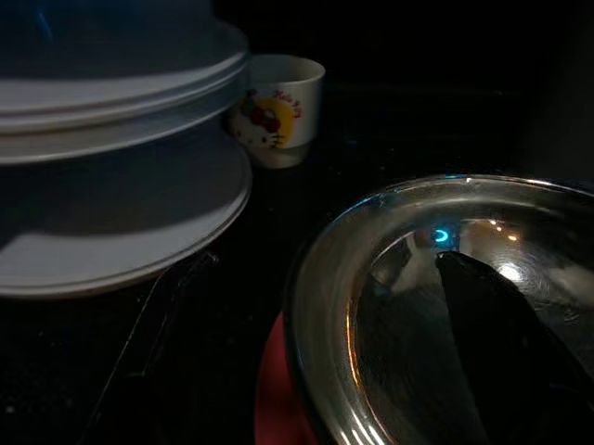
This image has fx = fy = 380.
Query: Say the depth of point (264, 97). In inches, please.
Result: Approximately 12.3 in.
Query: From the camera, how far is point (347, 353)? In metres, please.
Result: 0.128 m from the camera.
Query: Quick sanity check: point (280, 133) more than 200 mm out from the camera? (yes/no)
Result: yes
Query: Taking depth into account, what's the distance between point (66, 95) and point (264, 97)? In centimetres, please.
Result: Roughly 17.3 cm.
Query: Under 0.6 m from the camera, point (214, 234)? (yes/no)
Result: yes
